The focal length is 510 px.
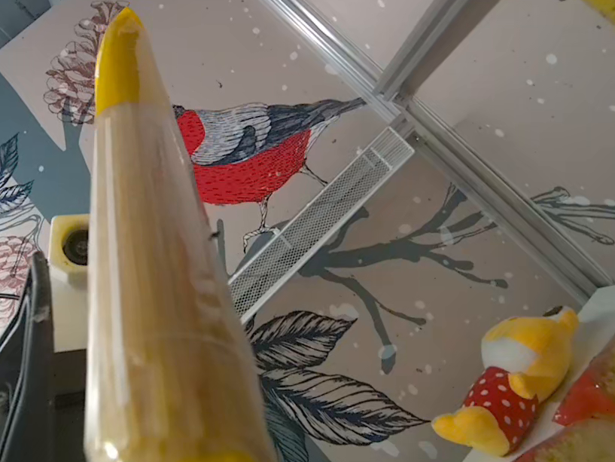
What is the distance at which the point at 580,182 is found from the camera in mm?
813

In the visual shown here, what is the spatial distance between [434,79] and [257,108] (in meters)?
0.28

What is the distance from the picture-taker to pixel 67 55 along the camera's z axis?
0.81 metres

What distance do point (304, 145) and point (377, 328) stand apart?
0.30m

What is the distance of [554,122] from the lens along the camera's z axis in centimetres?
77.6

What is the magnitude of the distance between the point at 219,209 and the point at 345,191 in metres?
0.20

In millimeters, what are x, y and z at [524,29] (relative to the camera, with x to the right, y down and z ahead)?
(253, -236, 710)

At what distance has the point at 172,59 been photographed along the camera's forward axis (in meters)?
0.86

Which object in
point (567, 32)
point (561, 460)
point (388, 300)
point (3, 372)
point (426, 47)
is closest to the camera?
point (3, 372)

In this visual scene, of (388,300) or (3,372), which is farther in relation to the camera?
(388,300)

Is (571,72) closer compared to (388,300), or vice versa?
(571,72)

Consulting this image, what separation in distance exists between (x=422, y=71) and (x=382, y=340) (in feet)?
1.29

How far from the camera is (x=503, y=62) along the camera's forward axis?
0.76 meters

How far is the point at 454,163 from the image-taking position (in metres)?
0.91

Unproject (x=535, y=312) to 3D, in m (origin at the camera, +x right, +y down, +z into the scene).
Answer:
(0.329, 0.114, 0.905)

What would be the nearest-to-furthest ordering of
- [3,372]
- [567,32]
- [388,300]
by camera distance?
[3,372] < [567,32] < [388,300]

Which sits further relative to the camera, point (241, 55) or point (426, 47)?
point (241, 55)

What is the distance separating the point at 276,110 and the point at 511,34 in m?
0.34

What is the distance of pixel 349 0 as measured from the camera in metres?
0.84

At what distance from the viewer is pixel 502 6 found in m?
0.71

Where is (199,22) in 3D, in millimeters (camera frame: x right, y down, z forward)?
(-196, -354, 886)

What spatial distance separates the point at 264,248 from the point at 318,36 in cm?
37.9

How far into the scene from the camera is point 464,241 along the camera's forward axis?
2.979 feet
